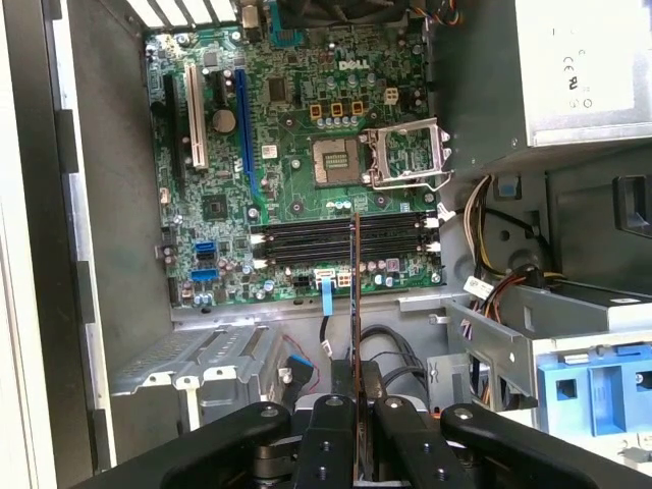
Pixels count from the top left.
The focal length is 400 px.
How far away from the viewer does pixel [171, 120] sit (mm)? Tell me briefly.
347 mm.

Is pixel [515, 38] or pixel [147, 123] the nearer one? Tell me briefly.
Pixel [515, 38], by the look of it.

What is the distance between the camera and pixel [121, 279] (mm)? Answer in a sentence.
Pixel [121, 279] sits about 279 mm away.

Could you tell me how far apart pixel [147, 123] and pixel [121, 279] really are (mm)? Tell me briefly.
roughly 148 mm

